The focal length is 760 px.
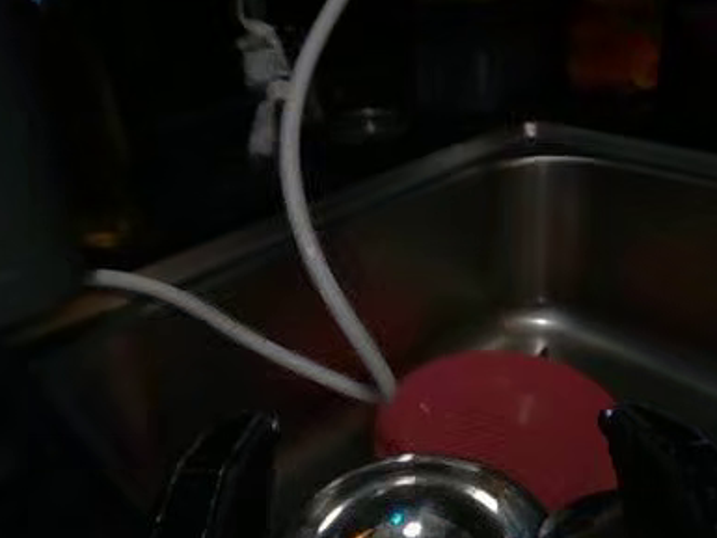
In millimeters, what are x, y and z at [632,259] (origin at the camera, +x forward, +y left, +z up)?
(656, -240, 8)

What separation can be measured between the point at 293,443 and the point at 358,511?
14.8 centimetres

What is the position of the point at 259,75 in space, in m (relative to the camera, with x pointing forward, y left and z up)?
(0.585, 0.074, 0.145)

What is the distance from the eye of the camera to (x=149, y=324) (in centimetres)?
51.4

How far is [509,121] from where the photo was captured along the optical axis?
0.706 metres

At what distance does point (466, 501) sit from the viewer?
46.1 cm

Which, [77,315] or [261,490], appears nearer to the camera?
[261,490]

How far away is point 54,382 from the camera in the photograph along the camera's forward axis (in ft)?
1.527

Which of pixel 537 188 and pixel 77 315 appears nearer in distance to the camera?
pixel 77 315

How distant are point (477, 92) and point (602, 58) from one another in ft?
0.414

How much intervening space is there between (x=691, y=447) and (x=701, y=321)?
0.592 m

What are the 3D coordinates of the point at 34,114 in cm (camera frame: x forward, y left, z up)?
(43.2, 17.9, 8.5)

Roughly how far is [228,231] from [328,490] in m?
0.205

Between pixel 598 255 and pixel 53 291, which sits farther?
pixel 598 255

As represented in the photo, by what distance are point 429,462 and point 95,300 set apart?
24.2 cm

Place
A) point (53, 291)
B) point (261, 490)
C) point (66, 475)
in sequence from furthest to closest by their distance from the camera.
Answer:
point (53, 291) > point (66, 475) > point (261, 490)

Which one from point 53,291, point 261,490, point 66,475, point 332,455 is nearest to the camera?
point 261,490

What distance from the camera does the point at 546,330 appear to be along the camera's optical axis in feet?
2.356

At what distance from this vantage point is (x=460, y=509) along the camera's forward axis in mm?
461

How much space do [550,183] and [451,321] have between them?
15.3 cm

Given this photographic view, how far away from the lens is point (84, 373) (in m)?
0.482

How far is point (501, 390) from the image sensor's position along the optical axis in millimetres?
658

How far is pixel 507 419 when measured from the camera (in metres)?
0.632
